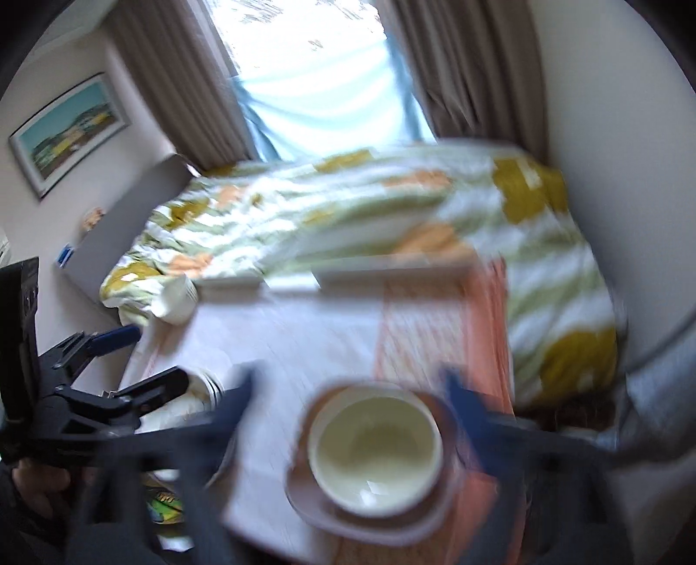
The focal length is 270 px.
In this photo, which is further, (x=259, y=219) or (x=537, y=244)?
(x=259, y=219)

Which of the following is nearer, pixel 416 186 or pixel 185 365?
pixel 185 365

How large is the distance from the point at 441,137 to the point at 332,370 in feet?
4.230

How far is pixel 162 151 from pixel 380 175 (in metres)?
1.490

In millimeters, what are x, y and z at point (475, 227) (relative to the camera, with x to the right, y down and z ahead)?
(327, -177, 619)

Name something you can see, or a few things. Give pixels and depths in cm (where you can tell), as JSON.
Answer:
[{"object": "cream bowl", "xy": [374, 448], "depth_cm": 23.3}, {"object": "pink handled dish", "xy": [305, 500]}]

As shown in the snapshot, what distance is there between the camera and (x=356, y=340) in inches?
13.49

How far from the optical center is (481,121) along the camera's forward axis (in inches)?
35.82

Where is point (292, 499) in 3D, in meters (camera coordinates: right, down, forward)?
(-0.054, 0.194, 0.197)

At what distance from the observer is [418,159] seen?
2.938ft

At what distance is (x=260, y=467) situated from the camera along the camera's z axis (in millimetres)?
261

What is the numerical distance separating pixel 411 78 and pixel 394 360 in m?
1.318

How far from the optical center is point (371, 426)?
232 mm

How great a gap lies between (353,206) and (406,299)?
17.01 inches

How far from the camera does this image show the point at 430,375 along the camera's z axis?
0.284 meters

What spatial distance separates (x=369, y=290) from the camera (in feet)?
1.258

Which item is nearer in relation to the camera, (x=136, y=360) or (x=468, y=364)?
(x=468, y=364)

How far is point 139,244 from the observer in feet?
3.439
